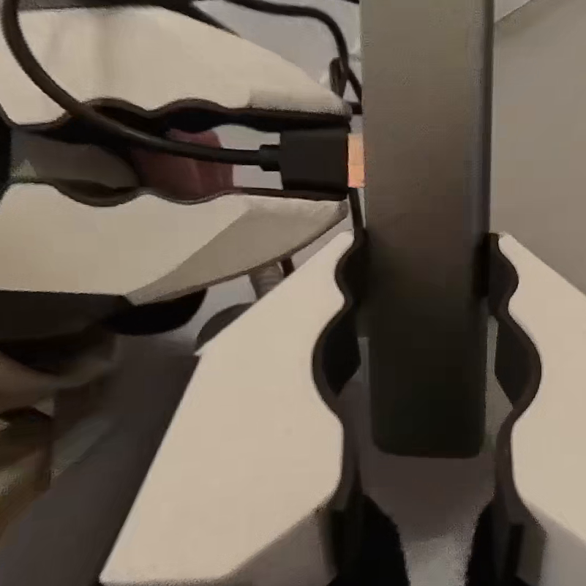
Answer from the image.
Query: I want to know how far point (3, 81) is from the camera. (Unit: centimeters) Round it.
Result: 16
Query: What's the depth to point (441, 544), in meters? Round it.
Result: 0.20
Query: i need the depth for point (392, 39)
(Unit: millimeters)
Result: 122
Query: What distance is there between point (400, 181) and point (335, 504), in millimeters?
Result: 77
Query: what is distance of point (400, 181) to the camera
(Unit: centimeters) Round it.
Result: 13
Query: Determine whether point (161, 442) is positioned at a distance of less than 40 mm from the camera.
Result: No.
